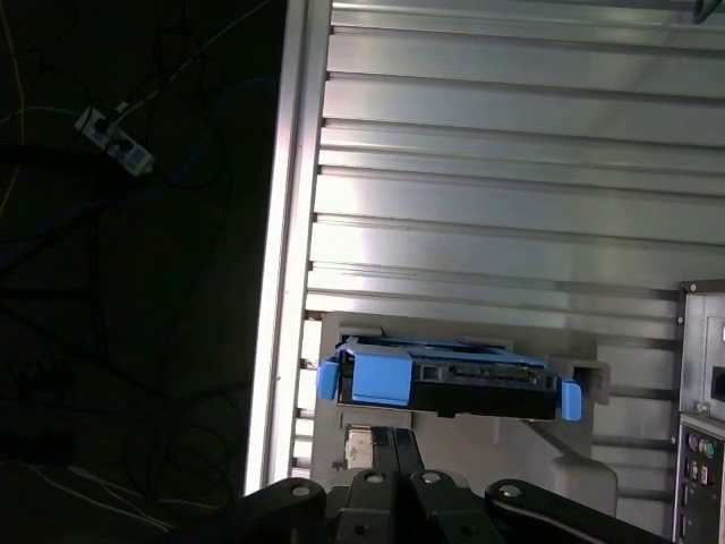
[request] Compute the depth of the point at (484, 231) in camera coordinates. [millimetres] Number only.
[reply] 363
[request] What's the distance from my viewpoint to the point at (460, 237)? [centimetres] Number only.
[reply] 36.3
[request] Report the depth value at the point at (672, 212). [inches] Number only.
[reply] 14.1
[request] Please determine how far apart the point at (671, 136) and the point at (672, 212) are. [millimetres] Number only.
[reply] 62
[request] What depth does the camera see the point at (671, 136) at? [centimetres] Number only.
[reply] 36.1
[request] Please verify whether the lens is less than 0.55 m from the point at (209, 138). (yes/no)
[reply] No
